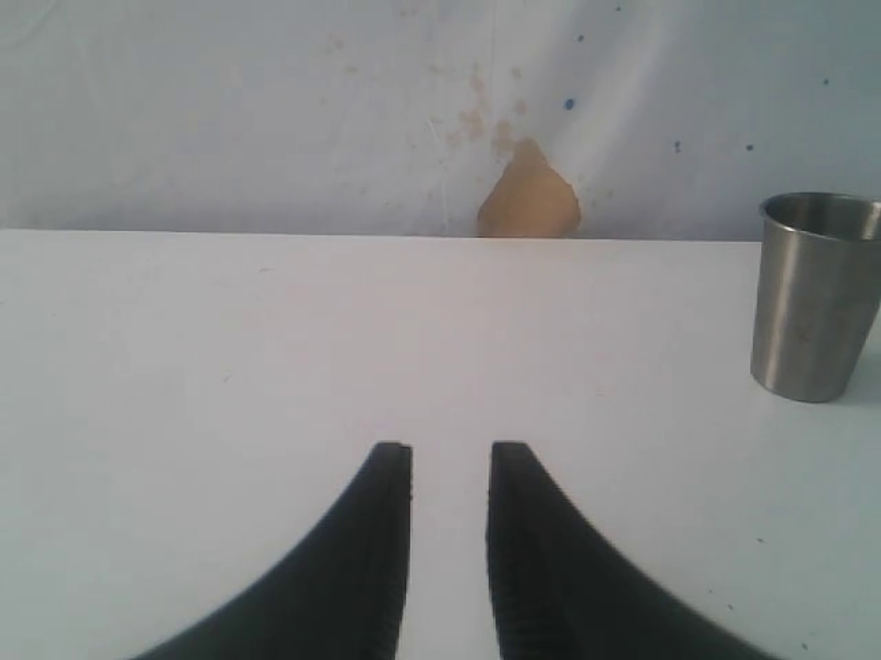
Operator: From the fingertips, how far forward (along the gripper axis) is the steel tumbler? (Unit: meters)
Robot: approx. 0.288 m
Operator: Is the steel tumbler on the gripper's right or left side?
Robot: right
